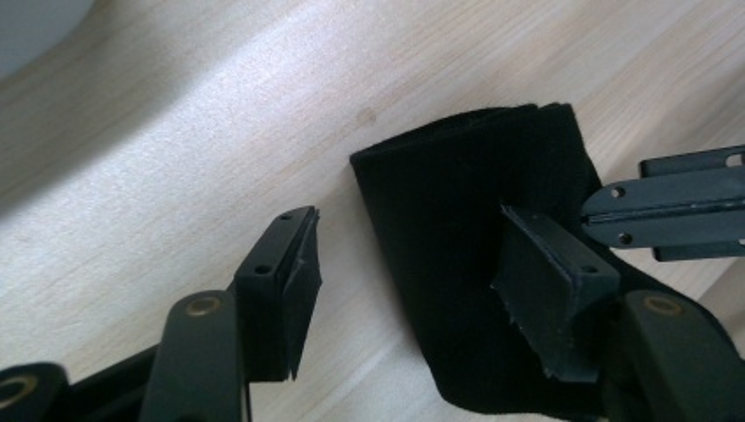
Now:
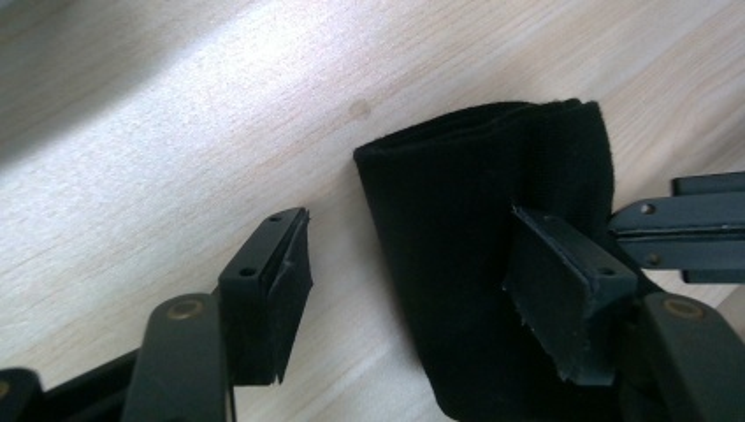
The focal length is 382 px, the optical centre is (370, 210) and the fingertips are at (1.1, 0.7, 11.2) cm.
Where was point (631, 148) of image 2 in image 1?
[619, 140]
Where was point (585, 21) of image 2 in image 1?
[569, 25]
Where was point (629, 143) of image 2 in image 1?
[617, 135]
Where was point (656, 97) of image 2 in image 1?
[639, 91]
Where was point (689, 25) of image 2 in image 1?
[666, 22]
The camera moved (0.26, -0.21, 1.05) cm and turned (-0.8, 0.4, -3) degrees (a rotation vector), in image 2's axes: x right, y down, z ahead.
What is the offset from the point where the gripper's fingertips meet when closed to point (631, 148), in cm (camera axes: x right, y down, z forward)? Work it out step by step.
Same point in image 1: (619, 140)
Lens distortion: small
Without the rotation = (619, 140) rotated by (0.8, -0.4, 3) degrees = (619, 148)
Shift in x = 619 − 631 = -12 px
Pixels from centre = 619 − 370 = 249 px
Depth = (focal length × move right − pixels from centre × move ahead) / shift = (382 × 0.26 − 249 × 1.05) / (-12) = (99.32 − 261.45) / (-12) = -162.13 / (-12) = 13.5 cm
Right of the camera = (x − centre x) × depth / focal length = (631 − 370) × 13.5 / 382 = 9.2 cm
Down from the camera = (y − centre y) × depth / focal length = (148 − 210) × 13.5 / 382 = -2.2 cm
Offset = (right, down, depth) − fingertips = (9.2, -2.2, 13.5) − (1.1, 0.7, 11.2) = (8.1, -2.9, 2.3) cm
Between the fingers? no
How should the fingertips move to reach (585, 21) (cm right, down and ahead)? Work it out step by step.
Same point in image 1: (569, 25)
Lens distortion: small
Without the rotation = (569, 25) rotated by (0.8, -0.4, 3) degrees = (576, 30)
Shift in x = 576 − 585 = -9 px, too small to triangulate
Depth ≈ 13.3 cm
Right of the camera = (x − centre x) × depth / focal length = (585 − 370) × 13.3 / 382 = 7.5 cm
Down from the camera = (y − centre y) × depth / focal length = (21 − 210) × 13.3 / 382 = -6.6 cm
Offset = (right, down, depth) − fingertips = (7.5, -6.6, 13.3) − (1.1, 0.7, 11.2) = (6.4, -7.3, 2.1) cm
Between the fingers? no
